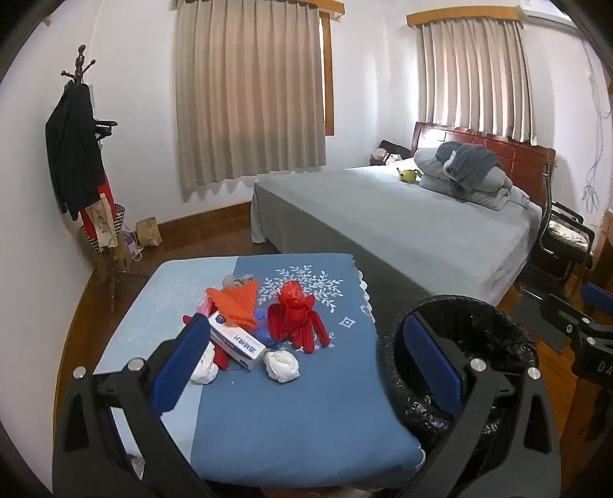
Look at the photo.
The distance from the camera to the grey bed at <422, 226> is 37.5 in.
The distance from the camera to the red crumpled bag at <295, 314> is 16.3 in.
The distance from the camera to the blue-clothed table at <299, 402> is 12.0 in.
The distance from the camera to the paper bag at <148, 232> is 72.3 in.
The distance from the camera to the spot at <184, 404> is 11.2 in.
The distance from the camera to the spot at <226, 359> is 14.5 in.
